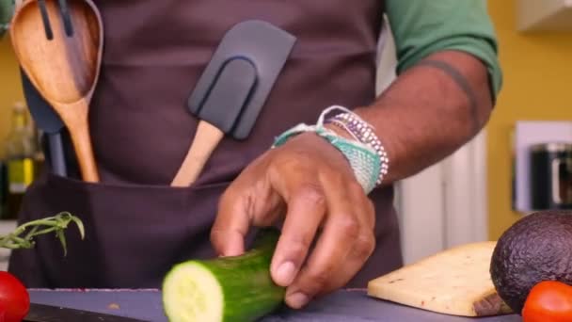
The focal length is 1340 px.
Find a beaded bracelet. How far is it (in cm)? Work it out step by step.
Pixel: (347, 148)
Edge pixels: (298, 124), (386, 172)
Apparent size = √((386 − 298)² + (172 − 124)²) = 100 px
True size ≈ 7.3 cm
Depth = focal length × true size ÷ apparent size = 1340 × 7.3 ÷ 100 = 97.8 cm
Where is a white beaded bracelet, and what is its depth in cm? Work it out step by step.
Pixel: (362, 137)
Edge pixels: (341, 113), (389, 169)
Apparent size = √((389 − 341)² + (169 − 113)²) = 74 px
True size ≈ 5.5 cm
Depth = focal length × true size ÷ apparent size = 1340 × 5.5 ÷ 74 = 99.6 cm
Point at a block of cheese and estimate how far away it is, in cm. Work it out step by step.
Pixel: (445, 283)
Edge pixels: (368, 285), (490, 281)
Apparent size = √((490 − 368)² + (285 − 281)²) = 122 px
True size ≈ 8.8 cm
Depth = focal length × true size ÷ apparent size = 1340 × 8.8 ÷ 122 = 96.7 cm
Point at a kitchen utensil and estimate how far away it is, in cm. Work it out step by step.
Pixel: (233, 89)
Edge pixels: (177, 185), (271, 25)
Apparent size = √((271 − 177)² + (185 − 25)²) = 186 px
True size ≈ 15.3 cm
Depth = focal length × true size ÷ apparent size = 1340 × 15.3 ÷ 186 = 110.2 cm
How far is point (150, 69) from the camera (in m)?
1.128
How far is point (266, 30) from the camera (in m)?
1.110
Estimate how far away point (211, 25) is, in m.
1.118
